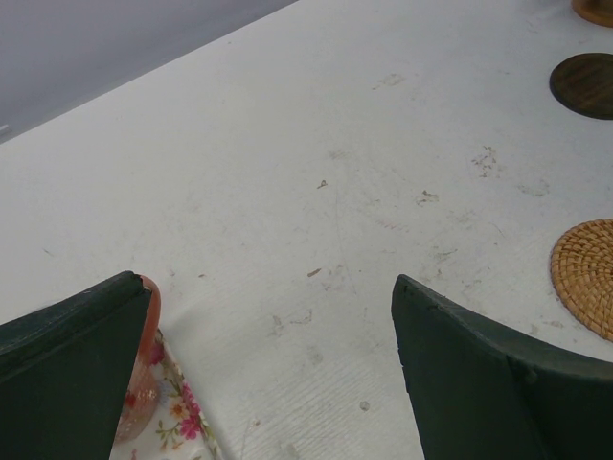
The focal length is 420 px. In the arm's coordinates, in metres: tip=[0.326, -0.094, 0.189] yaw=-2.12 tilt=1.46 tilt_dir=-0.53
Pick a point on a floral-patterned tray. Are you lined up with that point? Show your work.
Floral-patterned tray: at (175, 438)
Where the gripper would land if lowered vertically: (306, 391)
Offset right in the picture ≈ -0.093 m
Offset up in the picture ≈ -0.031 m
Picture right, in the arm's axes = (cos(yaw), sin(yaw)) = (cos(-2.12), sin(-2.12)) = (-0.522, -0.853)
Picture up, in the arm's axes = (-sin(yaw), cos(yaw)) = (0.853, -0.522)
Move = offset right × picture right + offset up × picture up = -0.093 × (-0.522, -0.853) + (-0.031) × (0.853, -0.522) = (0.022, 0.096) m
New position = tip + move = (0.326, -0.094) + (0.022, 0.096) = (0.348, 0.002) m
Length of the move = √(0.022² + 0.096²) = 0.098 m
Lined up (within 0.02 m)? 0.098 ≥ 0.02, so no
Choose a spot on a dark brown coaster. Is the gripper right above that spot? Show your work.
Dark brown coaster: at (601, 85)
Where the gripper would land if lowered vertically: (306, 391)
Offset right in the picture ≈ 0.297 m
Offset up in the picture ≈ 0.278 m
Picture right, in the arm's axes = (cos(yaw), sin(yaw)) = (cos(-2.12), sin(-2.12)) = (-0.522, -0.853)
Picture up, in the arm's axes = (-sin(yaw), cos(yaw)) = (0.853, -0.522)
Move = offset right × picture right + offset up × picture up = 0.297 × (-0.522, -0.853) + 0.278 × (0.853, -0.522) = (0.082, -0.398) m
New position = tip + move = (0.326, -0.094) + (0.082, -0.398) = (0.408, -0.492) m
Length of the move = √(0.082² + (-0.398)²) = 0.406 m
Lined up (within 0.02 m)? 0.406 ≥ 0.02, so no
